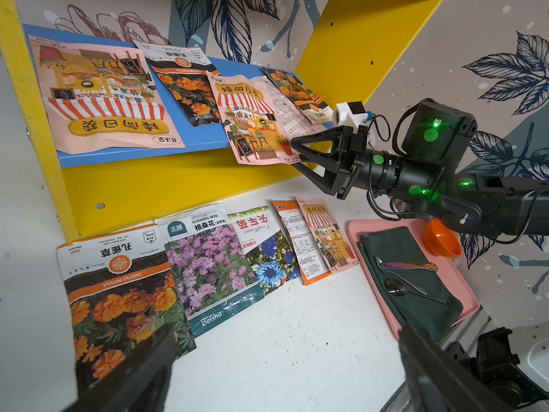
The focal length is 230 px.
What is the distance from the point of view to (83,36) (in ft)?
1.021

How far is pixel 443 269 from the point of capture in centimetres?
63.4

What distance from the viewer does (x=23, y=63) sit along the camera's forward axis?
153 millimetres

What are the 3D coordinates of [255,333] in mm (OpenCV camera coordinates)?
(-26, 172, 340)

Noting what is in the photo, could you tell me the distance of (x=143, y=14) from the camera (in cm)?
48.3

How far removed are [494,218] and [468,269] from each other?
0.537 meters

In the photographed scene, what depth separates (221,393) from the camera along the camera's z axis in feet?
0.940

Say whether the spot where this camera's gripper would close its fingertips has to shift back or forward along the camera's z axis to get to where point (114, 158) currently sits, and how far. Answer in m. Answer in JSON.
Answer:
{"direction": "forward", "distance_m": 0.149}

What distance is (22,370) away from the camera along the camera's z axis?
236mm

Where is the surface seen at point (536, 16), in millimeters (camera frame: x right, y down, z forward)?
(603, -407, 488)

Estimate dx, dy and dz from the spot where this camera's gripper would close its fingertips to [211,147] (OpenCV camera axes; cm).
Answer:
(-8.9, -12.2, 21.8)

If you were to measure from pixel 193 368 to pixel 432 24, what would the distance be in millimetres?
972

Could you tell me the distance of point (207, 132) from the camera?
1.028 ft

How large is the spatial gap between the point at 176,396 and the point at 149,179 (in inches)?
11.33

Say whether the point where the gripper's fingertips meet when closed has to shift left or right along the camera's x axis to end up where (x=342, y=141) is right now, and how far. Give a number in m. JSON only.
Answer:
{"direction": "right", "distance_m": 0.087}

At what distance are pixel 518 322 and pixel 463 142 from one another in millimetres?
629

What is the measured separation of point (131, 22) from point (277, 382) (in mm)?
668

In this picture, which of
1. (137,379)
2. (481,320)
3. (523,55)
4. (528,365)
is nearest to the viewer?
(137,379)

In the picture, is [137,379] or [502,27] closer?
[137,379]

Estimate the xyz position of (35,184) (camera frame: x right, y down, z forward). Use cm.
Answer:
(-31.9, -2.8, 32.9)

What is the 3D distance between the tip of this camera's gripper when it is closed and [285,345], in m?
0.292

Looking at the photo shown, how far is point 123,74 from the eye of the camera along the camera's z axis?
0.303 meters

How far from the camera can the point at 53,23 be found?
44.3 centimetres

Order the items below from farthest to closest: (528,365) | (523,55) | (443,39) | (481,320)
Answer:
(443,39)
(481,320)
(523,55)
(528,365)

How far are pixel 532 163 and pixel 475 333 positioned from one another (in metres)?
0.414

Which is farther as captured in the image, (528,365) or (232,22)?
(232,22)

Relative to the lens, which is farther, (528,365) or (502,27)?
(502,27)
